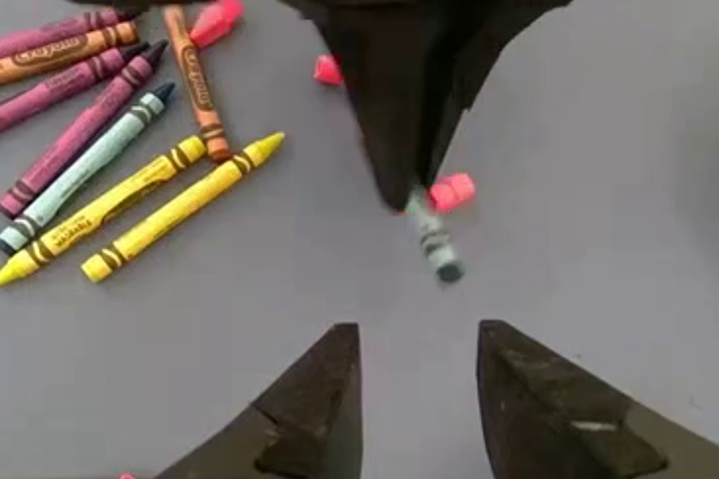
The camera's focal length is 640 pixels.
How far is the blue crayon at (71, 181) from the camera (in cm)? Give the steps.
Physical size ~ 8.9 cm
Opposite edges: (1, 249), (172, 84)
Size in the image = sqrt((172 - 1)**2 + (249 - 84)**2) = 238 px
Depth = focal length * physical size / size in the image = 640 * 8.9 / 238 = 23.9 cm
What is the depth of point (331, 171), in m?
0.26
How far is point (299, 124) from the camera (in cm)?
26.5
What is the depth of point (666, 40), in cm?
30.9
